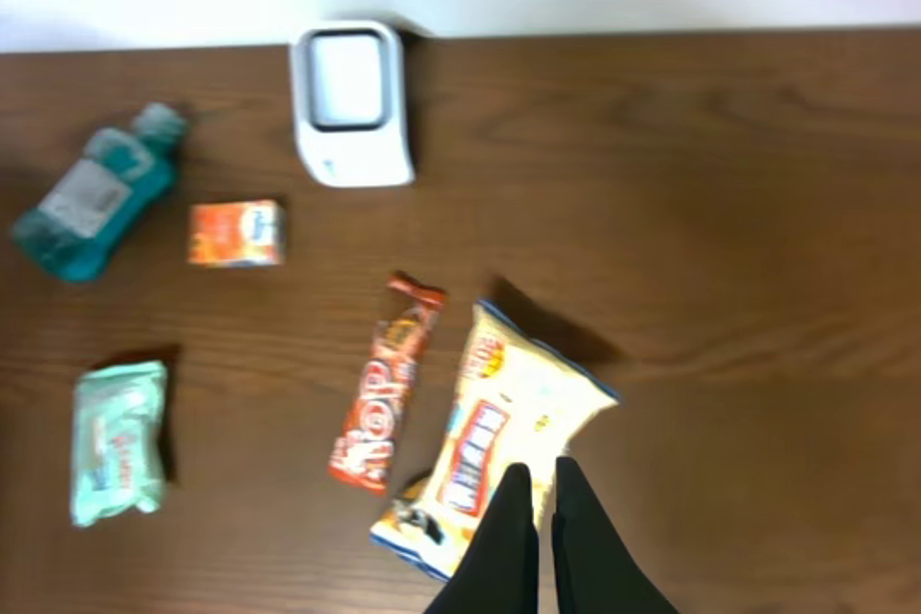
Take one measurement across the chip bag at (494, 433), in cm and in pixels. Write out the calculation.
True span ≈ 20.4 cm
Edge pixels: (412, 562), (549, 348)
Span in the image = √((549 - 412)² + (562 - 348)²) = 254 px
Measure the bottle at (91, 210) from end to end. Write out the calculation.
True span ≈ 17.6 cm
Edge pixels: (42, 265), (177, 115)
Span in the image = √((177 - 42)² + (265 - 115)²) = 202 px
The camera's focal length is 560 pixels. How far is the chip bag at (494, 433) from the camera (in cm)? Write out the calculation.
Depth = focal length × true span / span in the image = 560 × 20.4 / 254 = 45.0 cm
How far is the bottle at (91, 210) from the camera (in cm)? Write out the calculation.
Depth = focal length × true span / span in the image = 560 × 17.6 / 202 = 48.8 cm
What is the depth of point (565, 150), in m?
0.535
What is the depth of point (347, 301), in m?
0.504
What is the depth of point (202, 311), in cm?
50.4
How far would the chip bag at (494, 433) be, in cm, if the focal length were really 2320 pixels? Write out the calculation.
Depth = focal length × true span / span in the image = 2320 × 20.4 / 254 = 186.3 cm
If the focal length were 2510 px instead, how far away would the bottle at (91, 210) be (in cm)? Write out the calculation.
Depth = focal length × true span / span in the image = 2510 × 17.6 / 202 = 218.7 cm
